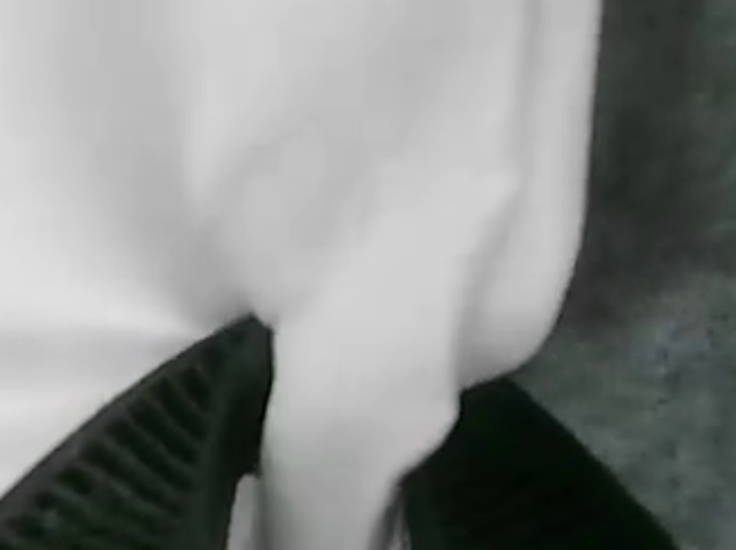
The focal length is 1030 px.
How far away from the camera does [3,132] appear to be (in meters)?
0.109

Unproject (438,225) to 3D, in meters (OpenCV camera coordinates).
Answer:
(0.007, -0.005, 0.107)

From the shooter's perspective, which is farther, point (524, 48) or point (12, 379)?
point (12, 379)

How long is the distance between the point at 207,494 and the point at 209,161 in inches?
1.34

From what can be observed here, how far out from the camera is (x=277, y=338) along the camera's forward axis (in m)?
0.117

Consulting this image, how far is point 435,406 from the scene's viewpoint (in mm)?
110

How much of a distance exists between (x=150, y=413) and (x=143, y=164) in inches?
1.03

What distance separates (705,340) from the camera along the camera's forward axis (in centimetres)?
11.8

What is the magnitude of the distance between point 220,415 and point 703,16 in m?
0.063

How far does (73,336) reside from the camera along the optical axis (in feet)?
0.399

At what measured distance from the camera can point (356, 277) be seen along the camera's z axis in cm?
11.2

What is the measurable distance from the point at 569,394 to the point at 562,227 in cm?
2.5

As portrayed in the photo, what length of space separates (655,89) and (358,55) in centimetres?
3.0

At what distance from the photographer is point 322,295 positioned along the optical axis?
11.4 centimetres

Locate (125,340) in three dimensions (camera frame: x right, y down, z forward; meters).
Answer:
(-0.028, 0.008, 0.121)

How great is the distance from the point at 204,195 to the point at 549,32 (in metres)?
0.040

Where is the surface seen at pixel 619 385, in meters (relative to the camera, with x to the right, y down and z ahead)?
(0.030, 0.013, 0.122)

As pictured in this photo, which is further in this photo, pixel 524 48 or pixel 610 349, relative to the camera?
pixel 610 349

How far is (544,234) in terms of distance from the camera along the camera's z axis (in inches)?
4.19

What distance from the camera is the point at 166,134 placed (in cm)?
10.7

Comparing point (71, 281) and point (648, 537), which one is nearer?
point (648, 537)
